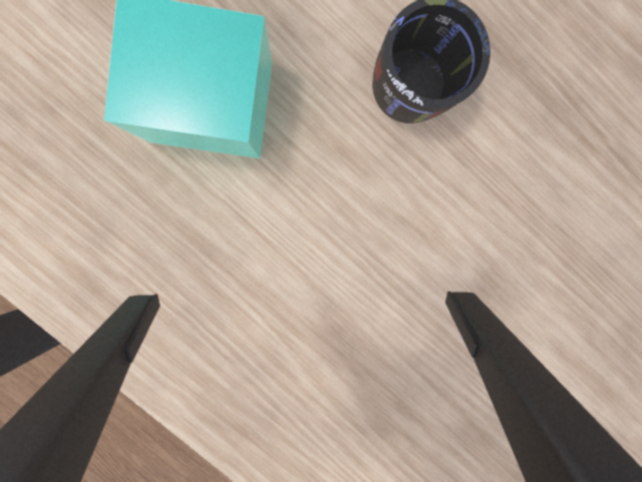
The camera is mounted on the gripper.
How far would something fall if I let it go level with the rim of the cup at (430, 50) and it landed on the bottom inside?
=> 5.0 cm.
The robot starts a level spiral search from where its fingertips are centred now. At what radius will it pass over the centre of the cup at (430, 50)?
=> 12.8 cm.
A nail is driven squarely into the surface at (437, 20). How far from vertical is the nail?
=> 89°.
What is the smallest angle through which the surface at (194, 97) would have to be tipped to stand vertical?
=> 90°.
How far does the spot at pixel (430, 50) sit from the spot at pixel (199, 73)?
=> 14.6 cm.
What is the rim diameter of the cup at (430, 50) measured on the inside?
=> 4.8 cm.
